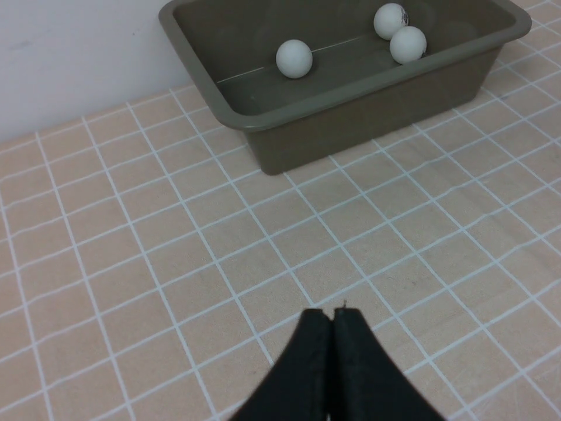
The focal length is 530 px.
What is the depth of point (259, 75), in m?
0.59
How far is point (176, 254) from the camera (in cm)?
42.9
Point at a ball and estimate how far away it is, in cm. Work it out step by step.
Pixel: (293, 53)
Edges: (281, 45), (307, 72)
Span in pixels = sqrt((307 - 281)**2 + (72 - 45)**2) = 37 px
Actual span ~ 3.9 cm
Depth = focal length * actual span / span in pixels = 530 * 3.9 / 37 = 55.9 cm
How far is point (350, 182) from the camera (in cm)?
47.6
